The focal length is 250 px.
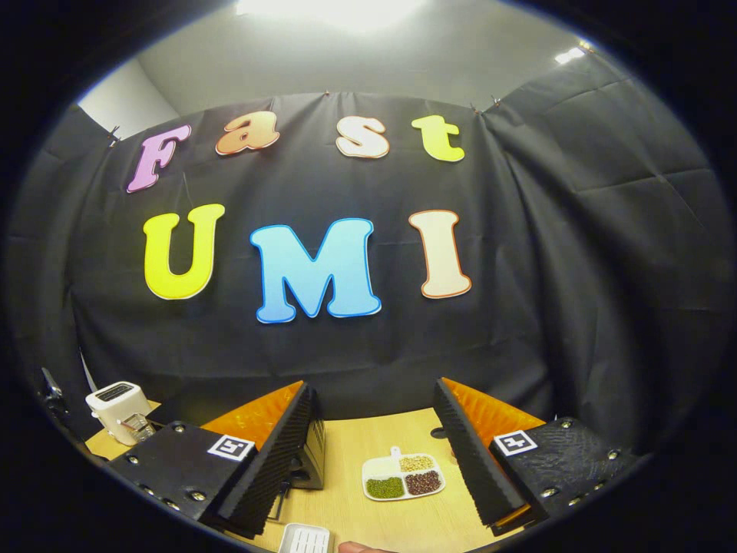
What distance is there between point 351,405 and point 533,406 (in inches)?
25.09

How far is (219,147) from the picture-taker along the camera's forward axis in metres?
0.597

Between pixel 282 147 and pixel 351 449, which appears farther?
pixel 282 147

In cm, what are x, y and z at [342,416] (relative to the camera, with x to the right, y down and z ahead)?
(-7.1, 44.1, 57.8)

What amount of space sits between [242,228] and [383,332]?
1.636ft

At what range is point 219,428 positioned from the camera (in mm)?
70

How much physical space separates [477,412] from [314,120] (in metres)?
0.921

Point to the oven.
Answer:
[310, 461]

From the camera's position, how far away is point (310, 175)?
0.642 metres

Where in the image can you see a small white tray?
(304, 539)

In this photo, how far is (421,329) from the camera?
2.129ft

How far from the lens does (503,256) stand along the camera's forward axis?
72.0 cm

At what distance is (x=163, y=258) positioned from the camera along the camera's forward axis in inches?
21.20

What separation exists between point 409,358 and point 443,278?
10.66 inches

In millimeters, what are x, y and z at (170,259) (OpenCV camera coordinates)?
(-579, -62, 545)

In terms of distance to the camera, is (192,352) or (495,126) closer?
(192,352)

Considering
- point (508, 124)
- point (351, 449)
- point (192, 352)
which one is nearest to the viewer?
point (351, 449)

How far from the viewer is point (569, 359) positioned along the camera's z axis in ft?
1.721

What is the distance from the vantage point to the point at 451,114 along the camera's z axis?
0.779 m
